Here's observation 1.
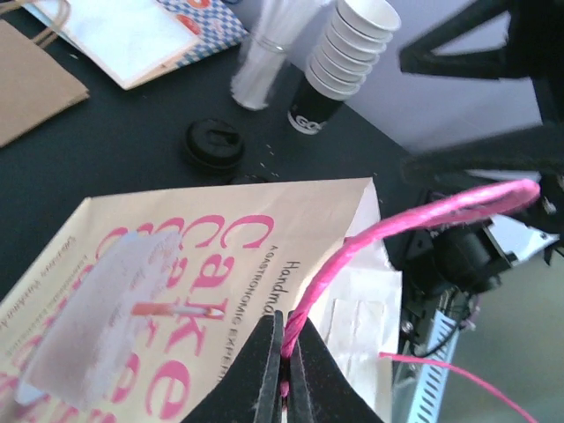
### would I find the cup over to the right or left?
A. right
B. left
A

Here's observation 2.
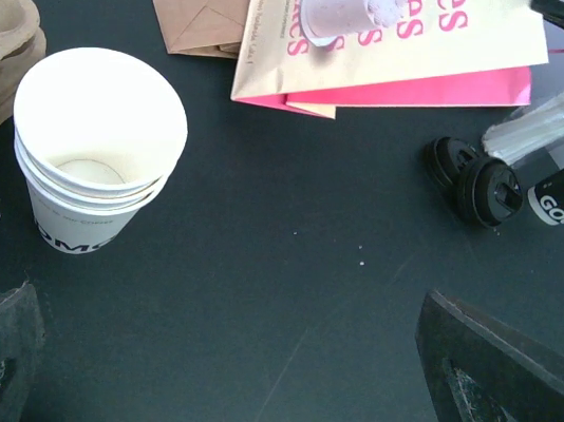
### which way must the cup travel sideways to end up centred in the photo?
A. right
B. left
A

